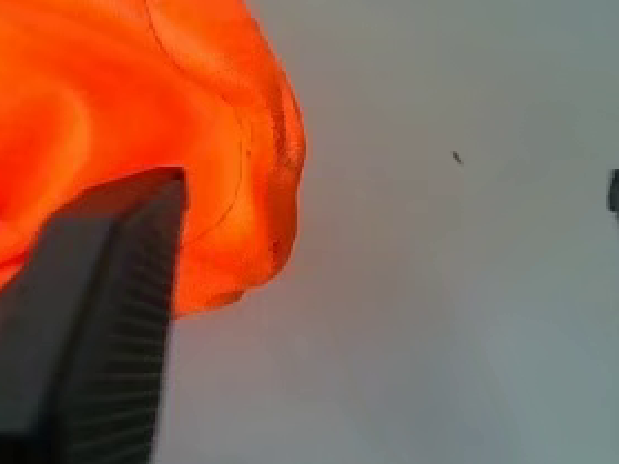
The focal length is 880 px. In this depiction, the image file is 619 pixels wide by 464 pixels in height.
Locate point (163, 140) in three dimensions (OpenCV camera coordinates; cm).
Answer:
(-2.4, -1.5, 14.2)

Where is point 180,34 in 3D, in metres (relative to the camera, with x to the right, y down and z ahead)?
(-0.021, -0.032, 0.140)

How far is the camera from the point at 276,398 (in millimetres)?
156

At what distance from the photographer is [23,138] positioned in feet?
0.453

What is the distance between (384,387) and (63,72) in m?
0.078

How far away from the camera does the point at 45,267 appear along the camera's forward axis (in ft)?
0.254

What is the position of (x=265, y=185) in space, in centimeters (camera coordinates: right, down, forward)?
(-0.7, -0.7, 13.7)

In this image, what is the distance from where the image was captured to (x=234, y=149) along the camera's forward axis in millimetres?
139

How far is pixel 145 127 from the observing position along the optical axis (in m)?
0.142

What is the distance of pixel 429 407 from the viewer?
0.528 ft

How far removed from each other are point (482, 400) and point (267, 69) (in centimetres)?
7.2

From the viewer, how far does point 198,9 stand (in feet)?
0.472

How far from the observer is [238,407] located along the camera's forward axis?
15.4cm

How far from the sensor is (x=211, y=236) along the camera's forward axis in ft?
0.464

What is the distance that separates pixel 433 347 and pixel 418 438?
1.8cm
